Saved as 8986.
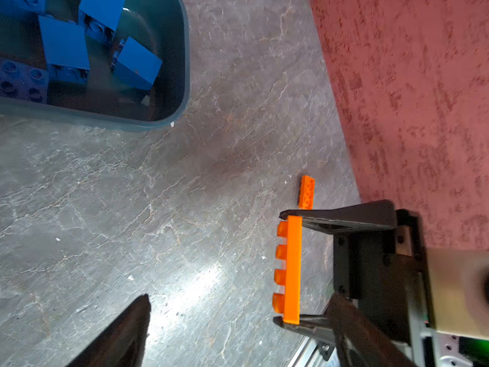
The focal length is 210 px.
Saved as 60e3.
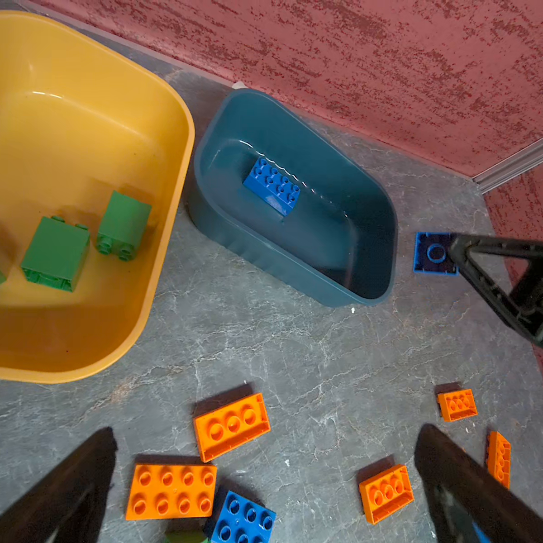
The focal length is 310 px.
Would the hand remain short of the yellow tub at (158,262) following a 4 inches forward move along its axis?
yes
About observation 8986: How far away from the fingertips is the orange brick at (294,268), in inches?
2.5 inches
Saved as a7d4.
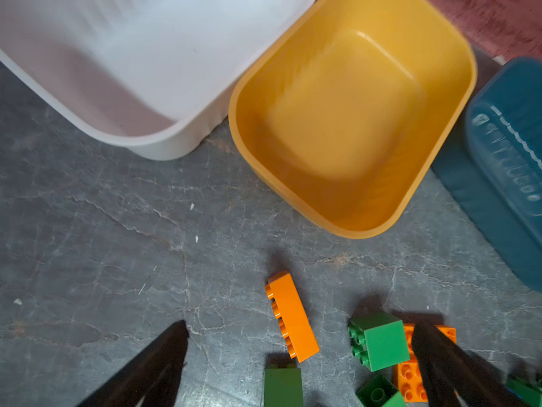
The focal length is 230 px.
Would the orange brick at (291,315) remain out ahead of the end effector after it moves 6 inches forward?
no
